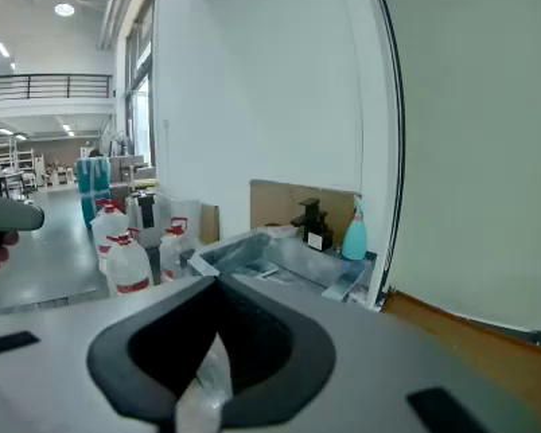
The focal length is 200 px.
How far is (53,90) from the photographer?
2767mm

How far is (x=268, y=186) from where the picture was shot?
41.10 inches

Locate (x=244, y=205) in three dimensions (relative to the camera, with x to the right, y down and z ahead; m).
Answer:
(-0.158, -0.068, 1.231)

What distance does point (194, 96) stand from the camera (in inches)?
52.84

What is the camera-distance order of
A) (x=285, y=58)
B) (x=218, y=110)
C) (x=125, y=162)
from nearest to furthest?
(x=285, y=58)
(x=218, y=110)
(x=125, y=162)

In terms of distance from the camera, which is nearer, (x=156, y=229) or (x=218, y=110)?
(x=218, y=110)

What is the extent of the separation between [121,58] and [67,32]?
192.9cm

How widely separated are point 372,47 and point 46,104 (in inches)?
275.54

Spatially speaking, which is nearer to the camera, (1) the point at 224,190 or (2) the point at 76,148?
(1) the point at 224,190

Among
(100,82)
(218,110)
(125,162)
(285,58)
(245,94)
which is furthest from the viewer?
(100,82)

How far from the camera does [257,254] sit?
937 millimetres

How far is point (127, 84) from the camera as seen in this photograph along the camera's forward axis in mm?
3626

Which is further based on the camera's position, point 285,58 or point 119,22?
point 119,22

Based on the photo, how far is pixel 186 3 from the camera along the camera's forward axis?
112.2 cm

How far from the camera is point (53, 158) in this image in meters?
3.480

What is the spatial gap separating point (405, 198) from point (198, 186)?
1392 millimetres

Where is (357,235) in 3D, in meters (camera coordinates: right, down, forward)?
(0.292, 0.070, 0.692)

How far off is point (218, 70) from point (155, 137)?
1.397 m

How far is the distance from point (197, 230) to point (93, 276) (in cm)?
114.5

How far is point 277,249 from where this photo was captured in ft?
2.924

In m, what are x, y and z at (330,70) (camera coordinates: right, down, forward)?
(0.272, -0.575, 0.700)

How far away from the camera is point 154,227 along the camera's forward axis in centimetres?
142.1

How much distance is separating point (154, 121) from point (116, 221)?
1.463 m
